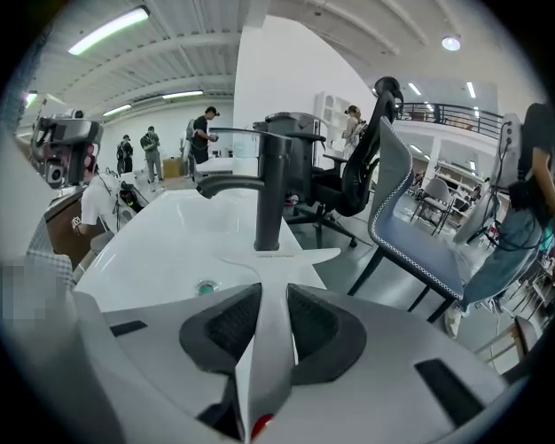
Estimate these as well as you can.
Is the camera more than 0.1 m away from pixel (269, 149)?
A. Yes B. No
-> A. Yes
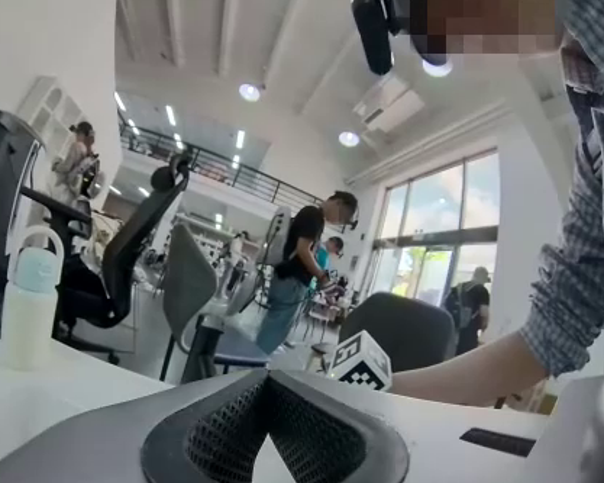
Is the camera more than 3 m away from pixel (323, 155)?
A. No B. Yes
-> B. Yes
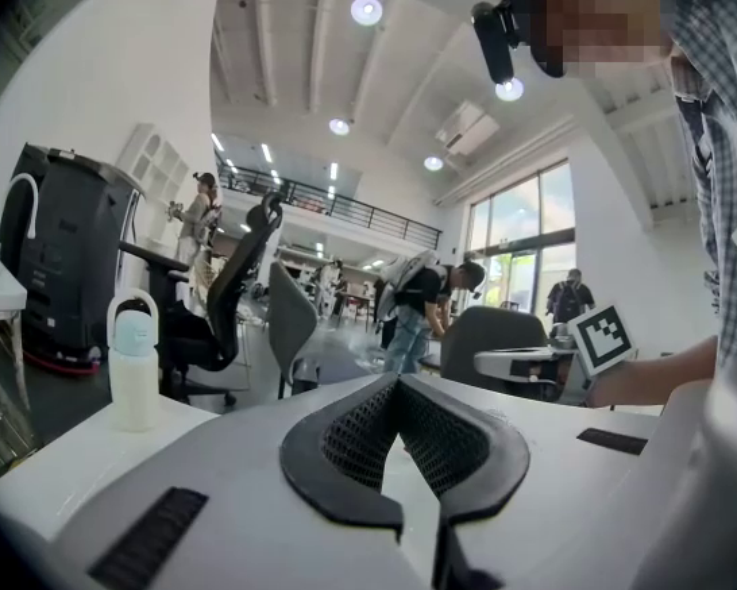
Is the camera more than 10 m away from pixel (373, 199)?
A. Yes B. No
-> B. No
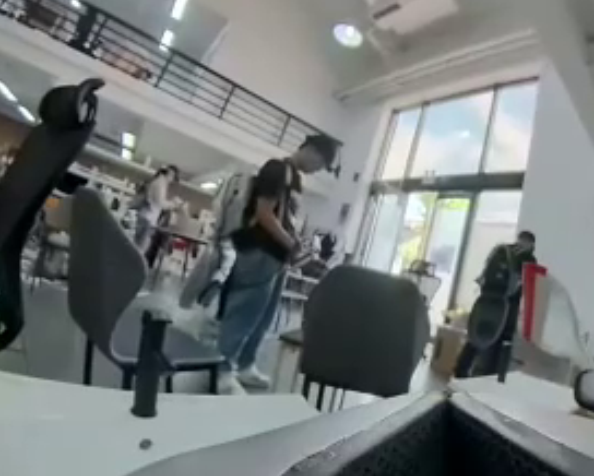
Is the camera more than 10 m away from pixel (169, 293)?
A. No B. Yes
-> A. No
